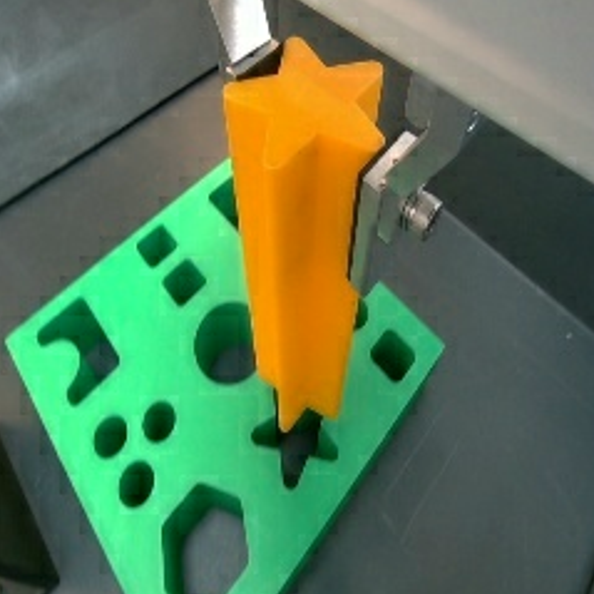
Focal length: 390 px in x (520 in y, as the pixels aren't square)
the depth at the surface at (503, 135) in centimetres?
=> Approximately 33.6 cm.
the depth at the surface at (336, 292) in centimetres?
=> Approximately 15.1 cm.
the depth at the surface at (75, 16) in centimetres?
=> Approximately 42.4 cm.
